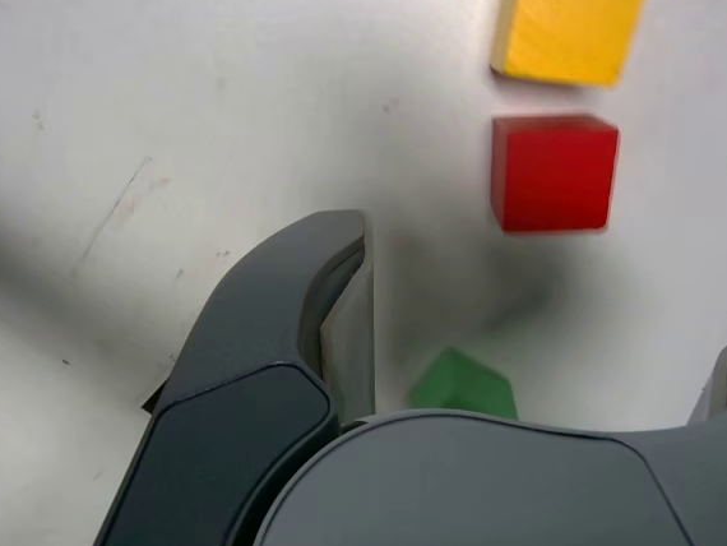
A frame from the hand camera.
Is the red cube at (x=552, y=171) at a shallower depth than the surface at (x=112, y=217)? yes
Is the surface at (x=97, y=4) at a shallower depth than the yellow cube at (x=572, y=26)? no
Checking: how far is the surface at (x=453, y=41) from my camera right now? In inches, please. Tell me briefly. From where the picture was taken, the surface at (x=453, y=41) is about 8.1 inches away.
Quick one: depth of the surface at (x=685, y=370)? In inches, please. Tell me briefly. Looking through the camera, the surface at (x=685, y=370) is about 10.2 inches away.
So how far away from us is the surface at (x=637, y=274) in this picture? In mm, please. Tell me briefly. Measured from the camera, the surface at (x=637, y=274) is 240 millimeters away.
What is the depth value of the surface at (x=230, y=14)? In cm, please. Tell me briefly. The distance between the lens and the surface at (x=230, y=14) is 21.0 centimeters.
